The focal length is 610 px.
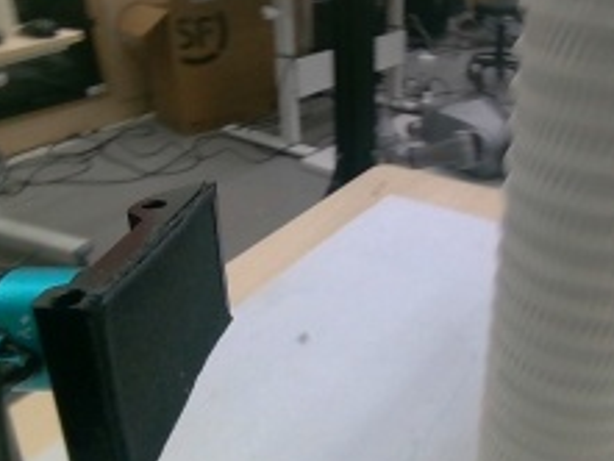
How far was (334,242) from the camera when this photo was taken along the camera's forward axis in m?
0.616

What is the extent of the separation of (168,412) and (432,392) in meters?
0.369

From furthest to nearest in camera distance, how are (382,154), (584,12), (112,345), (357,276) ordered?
(382,154) → (357,276) → (584,12) → (112,345)

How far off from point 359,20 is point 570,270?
3.986 ft

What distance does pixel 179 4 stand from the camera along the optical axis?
2.433m

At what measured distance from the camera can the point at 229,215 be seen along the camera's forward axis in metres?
2.002

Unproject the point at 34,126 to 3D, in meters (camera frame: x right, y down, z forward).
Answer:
(-1.061, -0.415, 2.560)

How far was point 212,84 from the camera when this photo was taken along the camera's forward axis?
2.636m

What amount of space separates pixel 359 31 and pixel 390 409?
3.563ft

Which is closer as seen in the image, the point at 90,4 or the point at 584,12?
the point at 584,12

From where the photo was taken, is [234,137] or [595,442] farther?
[234,137]

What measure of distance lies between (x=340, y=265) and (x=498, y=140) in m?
1.535

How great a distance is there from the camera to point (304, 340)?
48.8 centimetres

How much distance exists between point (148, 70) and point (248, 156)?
714 mm

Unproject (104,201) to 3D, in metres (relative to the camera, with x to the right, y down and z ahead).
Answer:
(-0.662, -0.099, 2.128)

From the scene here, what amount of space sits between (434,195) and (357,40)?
0.751 metres

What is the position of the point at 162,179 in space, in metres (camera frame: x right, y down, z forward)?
(-0.508, -0.187, 2.272)

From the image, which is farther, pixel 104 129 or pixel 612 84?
pixel 104 129

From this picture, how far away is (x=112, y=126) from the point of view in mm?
2792

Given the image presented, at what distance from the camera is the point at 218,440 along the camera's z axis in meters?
0.407

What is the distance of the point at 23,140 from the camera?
2547 mm

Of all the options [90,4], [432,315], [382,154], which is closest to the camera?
[432,315]

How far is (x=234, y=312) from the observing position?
1.725 ft
